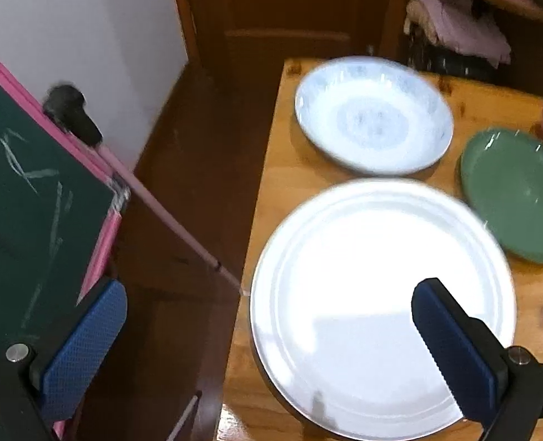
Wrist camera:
Which sits closer to the camera, the white plate near (379,307) or pixel (271,93), in this frame?
Answer: the white plate near (379,307)
Camera-to-pixel (371,85) range in millimeters? No need to be exact.
Answer: about 389 mm
What's farther from the viewpoint: pixel (204,73) or pixel (328,133)?
Answer: pixel (204,73)
what depth is pixel (229,331) at
Measure in millimeters. No need to be exact.
Answer: about 917 mm
Where along the depth axis is pixel (518,98), counting from the camera in millimeters? No need to be exact.
Answer: about 394 mm
What is the distance between the camera and pixel (126,174) in millimeters? No need to be exact.
Answer: about 494 mm
How long would a straight line from pixel (271,93) to pixel (518,98) be in millimeters? No need to be exact.
Answer: about 1132 mm
